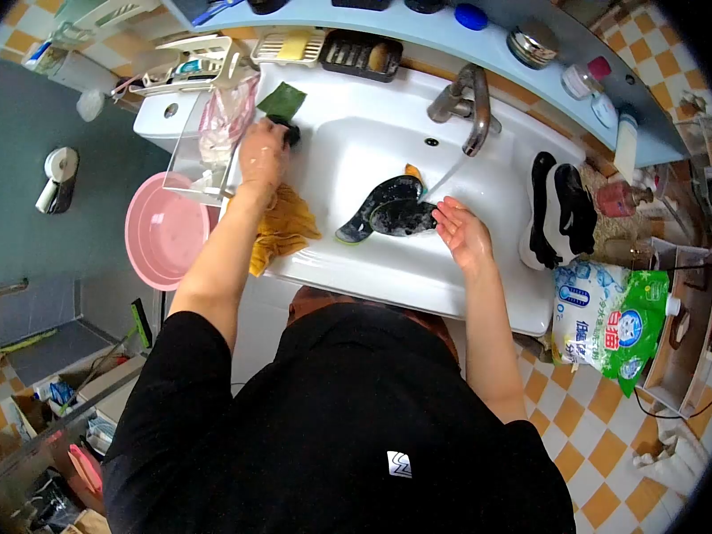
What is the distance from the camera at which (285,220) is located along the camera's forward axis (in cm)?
52.4

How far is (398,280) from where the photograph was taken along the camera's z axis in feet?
1.89

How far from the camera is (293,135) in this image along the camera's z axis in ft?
1.72

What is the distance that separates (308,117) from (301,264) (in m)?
0.32

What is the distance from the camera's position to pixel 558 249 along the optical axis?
1.368 feet

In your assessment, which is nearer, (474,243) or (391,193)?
(474,243)

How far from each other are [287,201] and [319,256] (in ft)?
0.43

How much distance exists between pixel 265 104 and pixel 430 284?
1.760 ft

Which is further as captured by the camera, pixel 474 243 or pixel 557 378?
pixel 557 378

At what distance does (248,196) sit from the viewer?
1.282 ft

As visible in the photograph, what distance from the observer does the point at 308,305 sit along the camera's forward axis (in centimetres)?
53.9

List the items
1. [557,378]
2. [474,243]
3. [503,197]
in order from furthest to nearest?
[557,378] > [503,197] > [474,243]

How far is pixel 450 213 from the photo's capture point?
492mm

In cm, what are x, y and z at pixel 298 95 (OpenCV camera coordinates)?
(-11.9, -38.1, 51.2)

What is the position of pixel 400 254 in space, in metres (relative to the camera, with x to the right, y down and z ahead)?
(0.101, -0.028, 0.618)

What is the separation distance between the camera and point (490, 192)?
0.60m

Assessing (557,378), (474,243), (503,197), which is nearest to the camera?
(474,243)

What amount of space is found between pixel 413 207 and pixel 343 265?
23.5cm

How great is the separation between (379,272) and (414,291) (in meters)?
0.09

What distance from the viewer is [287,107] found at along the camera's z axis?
0.51 meters

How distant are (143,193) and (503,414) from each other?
1.16 metres

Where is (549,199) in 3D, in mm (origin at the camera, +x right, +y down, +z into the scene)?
(412, -142, 459)
